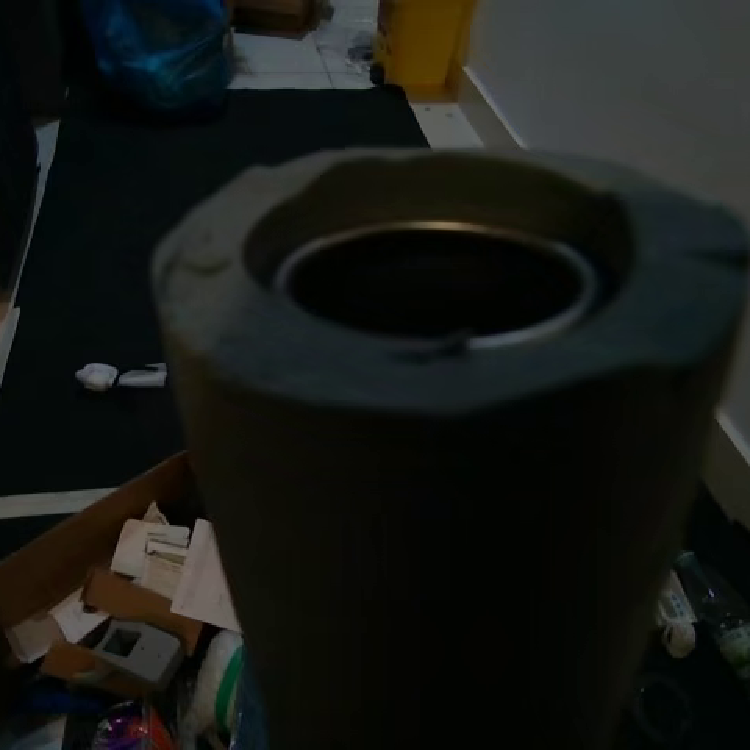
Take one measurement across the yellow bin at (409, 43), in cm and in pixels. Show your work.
Actual size ≈ 20.2 cm
Endpoints: (377, 39), (464, 50)
Apparent size = √((464 - 377)² + (50 - 39)²) = 88 px
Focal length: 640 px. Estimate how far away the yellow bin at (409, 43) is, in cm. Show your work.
Depth = focal length · actual size / apparent size = 640 · 20.2 / 88 = 146.9 cm
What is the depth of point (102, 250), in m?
1.048
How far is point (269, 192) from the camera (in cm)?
7.5
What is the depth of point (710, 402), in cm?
6.5
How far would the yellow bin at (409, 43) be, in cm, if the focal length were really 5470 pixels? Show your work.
Depth = focal length · actual size / apparent size = 5470 · 20.2 / 88 = 1255.6 cm
